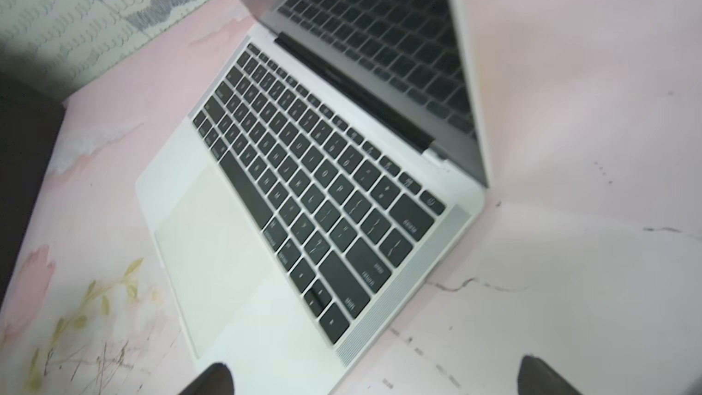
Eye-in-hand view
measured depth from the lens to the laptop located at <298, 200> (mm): 229
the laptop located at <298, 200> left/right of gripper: left
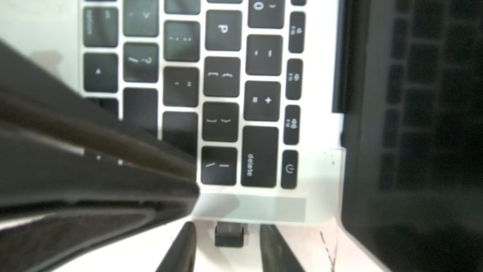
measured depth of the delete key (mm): 88
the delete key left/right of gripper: right
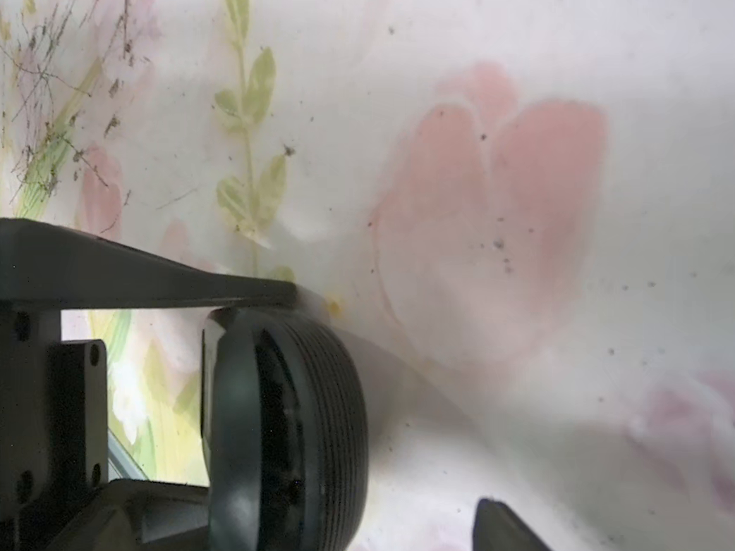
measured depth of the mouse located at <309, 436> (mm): 101
